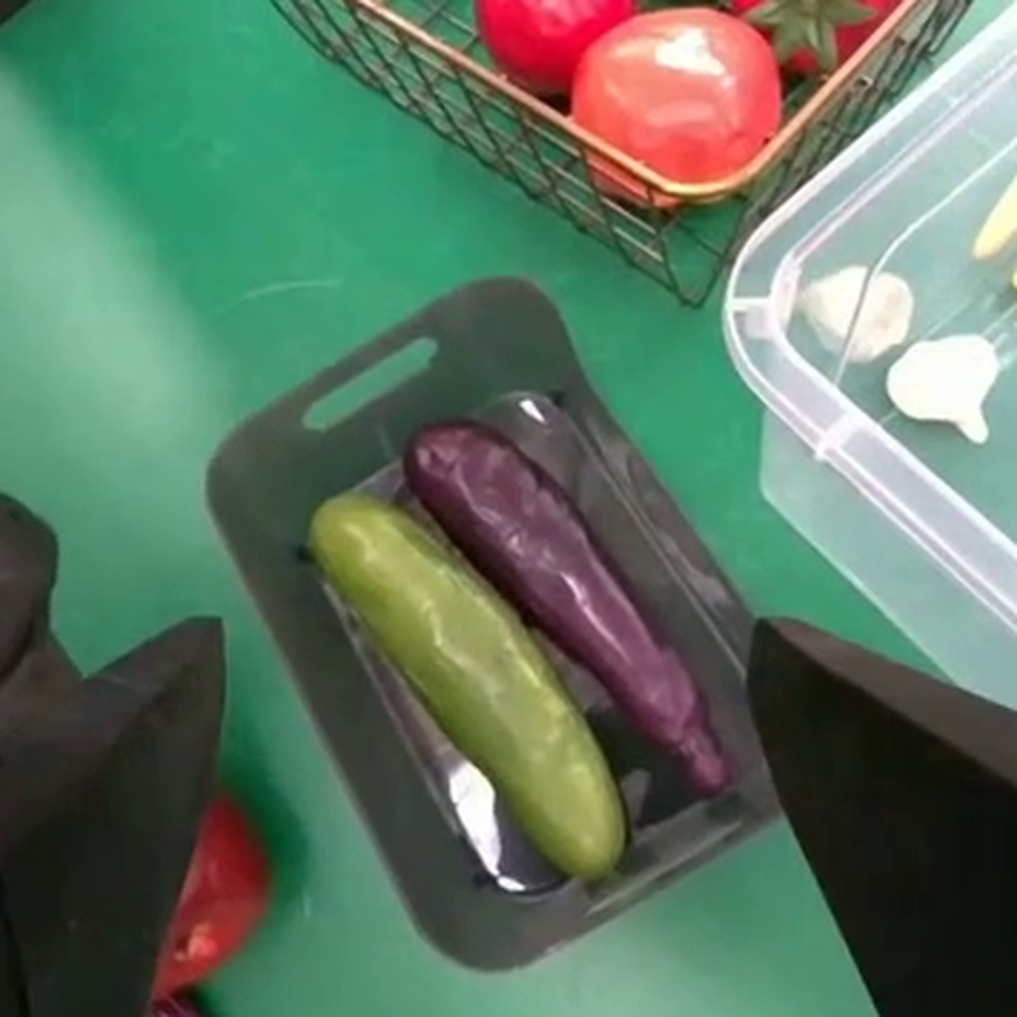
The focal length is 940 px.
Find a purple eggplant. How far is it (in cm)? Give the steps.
Location: (562, 594)
Edge pixels: (434, 428), (728, 776)
Size in pixels = √((728 − 434)² + (776 − 428)²) = 456 px
True size ≈ 16.0 cm
Depth = focal length × true size ÷ size in pixels = 940 × 16.0 ÷ 456 = 33.0 cm
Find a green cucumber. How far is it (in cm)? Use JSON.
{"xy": [456, 674], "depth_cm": 32.5}
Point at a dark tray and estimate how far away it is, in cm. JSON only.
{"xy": [262, 476], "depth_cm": 34.8}
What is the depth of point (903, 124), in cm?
24.0
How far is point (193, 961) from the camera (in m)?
0.313
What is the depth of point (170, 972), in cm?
30.9
